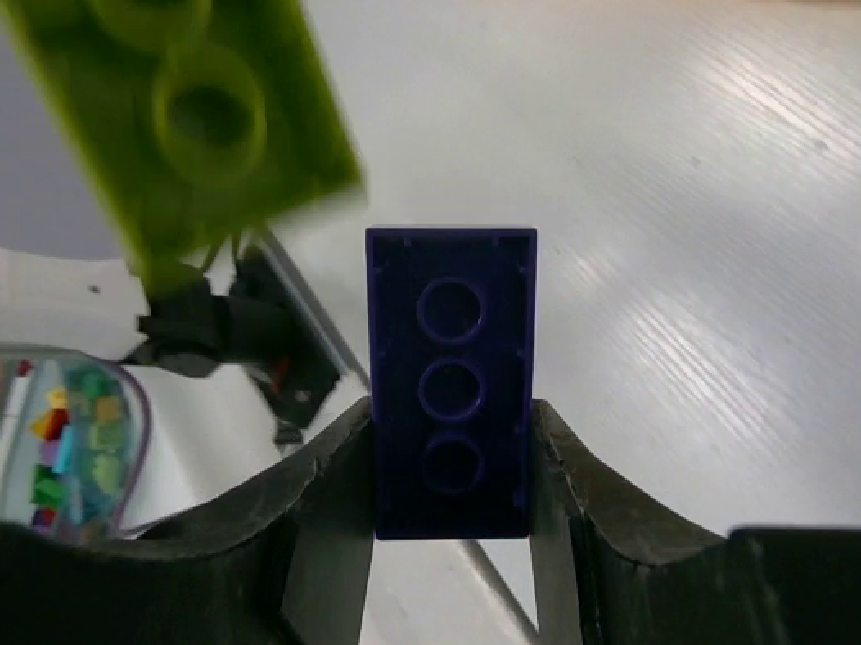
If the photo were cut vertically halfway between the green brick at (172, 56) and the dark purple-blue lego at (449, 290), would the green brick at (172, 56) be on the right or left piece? Left.
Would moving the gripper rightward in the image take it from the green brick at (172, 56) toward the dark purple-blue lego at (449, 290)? Yes.
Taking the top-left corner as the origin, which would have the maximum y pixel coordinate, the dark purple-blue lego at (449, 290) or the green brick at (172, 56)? The dark purple-blue lego.
